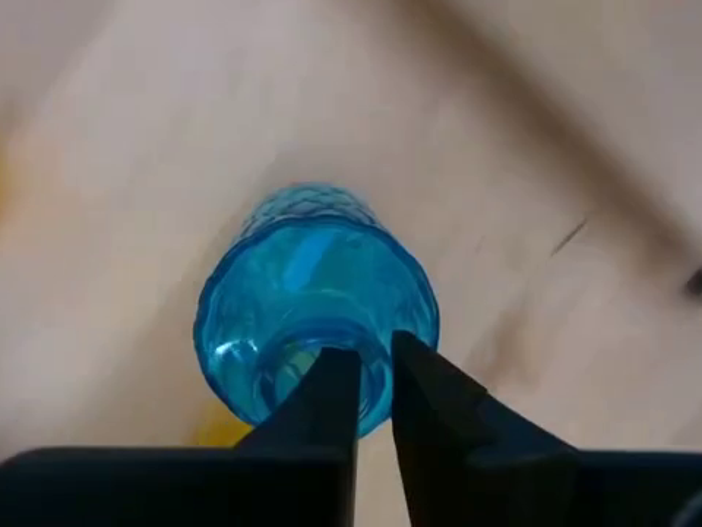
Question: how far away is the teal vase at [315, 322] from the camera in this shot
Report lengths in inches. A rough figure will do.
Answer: ~4 inches.

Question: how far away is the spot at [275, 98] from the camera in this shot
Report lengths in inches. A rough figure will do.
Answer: ~9 inches.

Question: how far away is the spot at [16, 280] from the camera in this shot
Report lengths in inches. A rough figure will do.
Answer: ~8 inches.

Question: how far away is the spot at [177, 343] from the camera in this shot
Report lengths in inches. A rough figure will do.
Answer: ~9 inches.

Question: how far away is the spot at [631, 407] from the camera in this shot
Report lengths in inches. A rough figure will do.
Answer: ~11 inches.

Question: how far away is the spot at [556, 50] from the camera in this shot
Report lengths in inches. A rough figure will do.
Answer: ~8 inches.

